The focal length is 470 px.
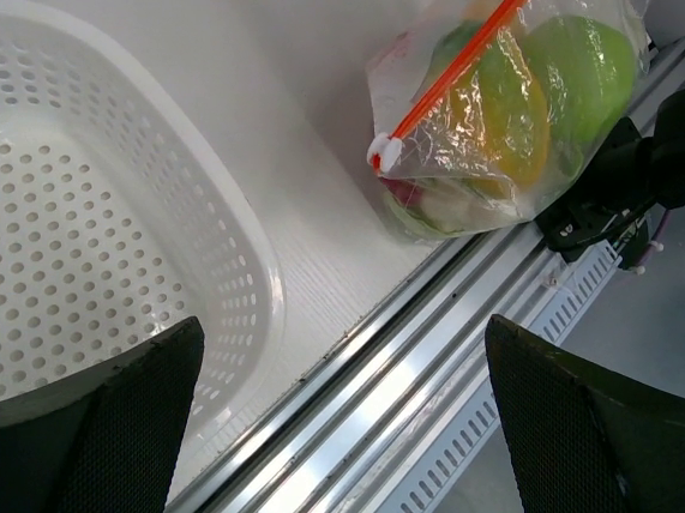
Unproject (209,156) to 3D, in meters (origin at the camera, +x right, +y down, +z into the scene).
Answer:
(-0.072, -0.054, 0.255)

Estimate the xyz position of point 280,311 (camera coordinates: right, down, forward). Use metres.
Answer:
(-0.034, 0.030, 0.255)

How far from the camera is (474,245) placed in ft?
1.42

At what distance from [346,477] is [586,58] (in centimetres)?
32.8

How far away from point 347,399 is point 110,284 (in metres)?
0.19

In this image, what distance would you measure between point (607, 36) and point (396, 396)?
289mm

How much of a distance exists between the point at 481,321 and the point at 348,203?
0.531 feet

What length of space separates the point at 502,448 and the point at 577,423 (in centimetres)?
35.8

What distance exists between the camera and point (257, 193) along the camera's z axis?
0.35 meters

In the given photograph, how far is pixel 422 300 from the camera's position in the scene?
0.40 metres

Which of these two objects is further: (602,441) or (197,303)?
(197,303)

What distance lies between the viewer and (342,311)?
366mm

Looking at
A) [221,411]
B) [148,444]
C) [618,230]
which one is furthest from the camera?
[618,230]

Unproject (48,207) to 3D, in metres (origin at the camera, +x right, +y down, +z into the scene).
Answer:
(-0.180, -0.030, 0.288)

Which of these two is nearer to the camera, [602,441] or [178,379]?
[602,441]

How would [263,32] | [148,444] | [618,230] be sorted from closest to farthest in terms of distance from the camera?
[148,444] < [263,32] < [618,230]

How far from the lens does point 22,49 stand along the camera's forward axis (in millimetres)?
248

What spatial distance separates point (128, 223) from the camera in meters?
0.31

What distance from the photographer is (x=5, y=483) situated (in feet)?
0.21

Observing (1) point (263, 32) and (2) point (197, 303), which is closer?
(2) point (197, 303)

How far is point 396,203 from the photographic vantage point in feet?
1.20

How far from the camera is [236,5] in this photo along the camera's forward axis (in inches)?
14.53

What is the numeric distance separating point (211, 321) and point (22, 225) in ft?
0.41
